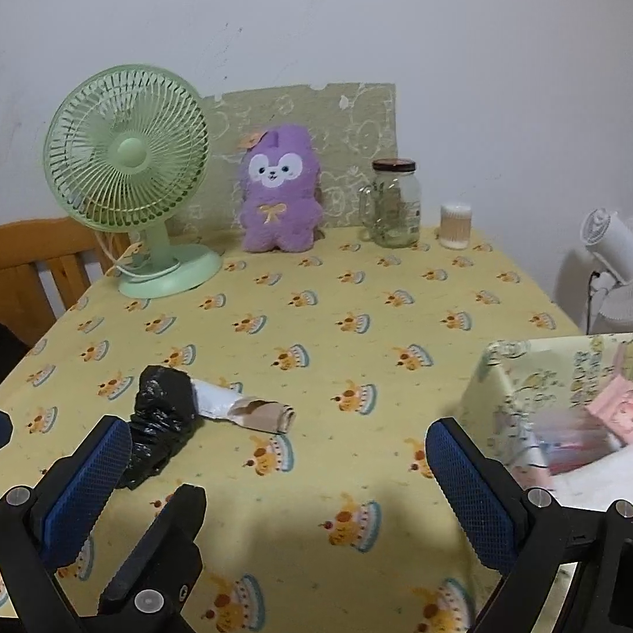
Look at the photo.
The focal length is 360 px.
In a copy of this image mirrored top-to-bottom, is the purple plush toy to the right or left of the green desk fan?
right
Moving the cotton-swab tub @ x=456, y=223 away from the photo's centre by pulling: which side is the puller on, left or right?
right
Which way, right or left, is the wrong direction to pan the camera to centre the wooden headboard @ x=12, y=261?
right
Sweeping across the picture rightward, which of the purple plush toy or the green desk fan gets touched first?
the green desk fan
